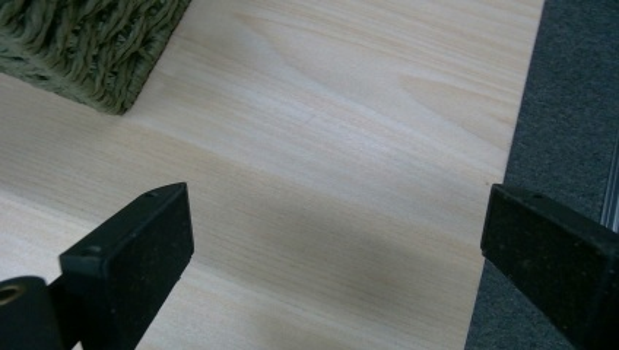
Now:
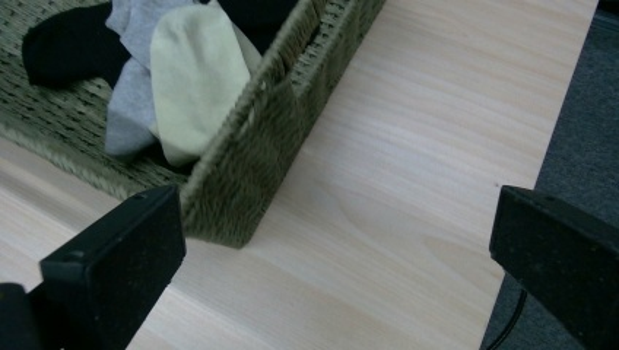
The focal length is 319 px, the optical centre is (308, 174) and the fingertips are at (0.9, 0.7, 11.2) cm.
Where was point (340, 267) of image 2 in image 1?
[280, 131]
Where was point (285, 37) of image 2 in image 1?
out of view
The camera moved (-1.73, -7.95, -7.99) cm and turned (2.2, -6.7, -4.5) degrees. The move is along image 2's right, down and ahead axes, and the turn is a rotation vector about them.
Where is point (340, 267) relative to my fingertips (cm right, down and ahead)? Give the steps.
Match in image 1: (280, 131)
Lens distortion: small
With the camera's turn undone = (280, 131) rotated by (-2.2, 6.7, 4.5) degrees = (320, 143)
Parallax in y = 143 − 267 = -124 px
Pixels from centre = 143 − 174 = -31 px
Depth = (focal length × move down − pixels from centre × move ahead) ÷ parallax = (319 × (-7.95) − (-31) × (-7.99)) ÷ (-124) = (-2536.05 − 247.69) ÷ (-124) = -2783.74 ÷ (-124) = 22.4 cm
Right of the camera = (x − centre x) × depth ÷ focal length = (340 − 308) × 22.4 ÷ 319 = 2.2 cm
Down from the camera = (y − centre y) × depth ÷ focal length = (267 − 174) × 22.4 ÷ 319 = 6.5 cm
Offset = (right, down, depth) − fingertips = (2.2, 6.5, 22.4) − (0.9, 0.7, 11.2) = (1.3, 5.8, 11.2) cm
Would the fingertips close on that exact spot? no
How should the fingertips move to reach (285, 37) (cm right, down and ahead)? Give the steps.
Match in image 1: out of view, so can't triangulate
Depth by eye ≈ 14.0 cm
Right of the camera = (x − centre x) × depth ÷ focal length = (285 − 308) × 14.0 ÷ 319 = -1.0 cm
Down from the camera = (y − centre y) × depth ÷ focal length = (37 − 174) × 14.0 ÷ 319 = -6.0 cm
Offset = (right, down, depth) − fingertips = (-1.0, -6.0, 14.0) − (0.9, 0.7, 11.2) = (-1.9, -6.7, 2.8) cm
Would the fingertips close on that exact spot? no
